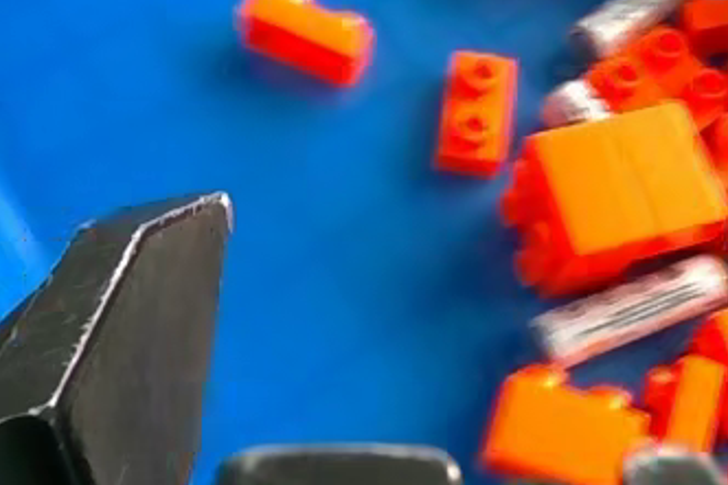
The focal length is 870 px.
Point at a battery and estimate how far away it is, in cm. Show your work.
Position in the image: (586, 328)
Opposite edges: (625, 284), (645, 337)
Size in pixels = sqrt((645 - 625)^2 + (337 - 284)^2) = 57 px
Actual size: about 1.2 cm
Depth = focal length * actual size / size in pixels = 870 * 1.2 / 57 = 18.3 cm
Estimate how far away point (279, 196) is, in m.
0.198
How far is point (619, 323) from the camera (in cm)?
18.1
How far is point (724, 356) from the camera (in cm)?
17.7
